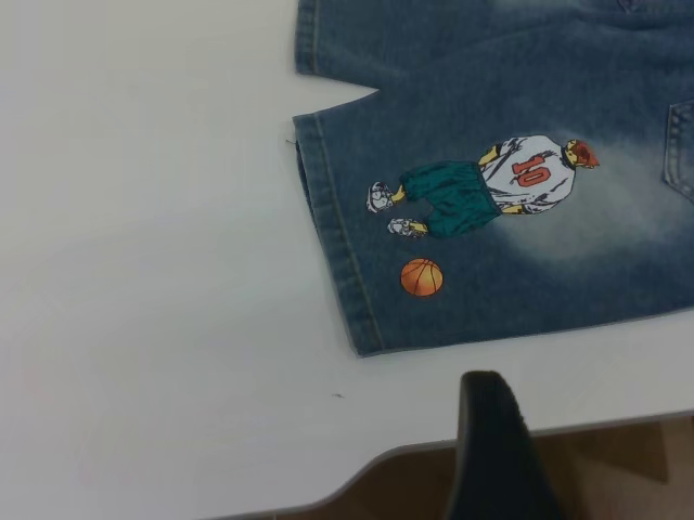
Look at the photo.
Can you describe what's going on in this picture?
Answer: A pair of blue denim shorts lies on a white surface, decorated with a cartoon basketball player and an orange ball. A dark, blurry finger-like shape reaches in from the bottom, and a brown area shows beyond the surface's edge.
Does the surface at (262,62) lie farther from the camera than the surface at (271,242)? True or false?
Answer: True
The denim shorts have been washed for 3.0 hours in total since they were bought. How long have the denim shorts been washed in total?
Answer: They have been washed for 3.0 hours in total.
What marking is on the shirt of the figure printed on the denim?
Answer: The shirt has the number 10 on it in red.
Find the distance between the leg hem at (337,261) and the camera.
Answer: Close to 440 mm.
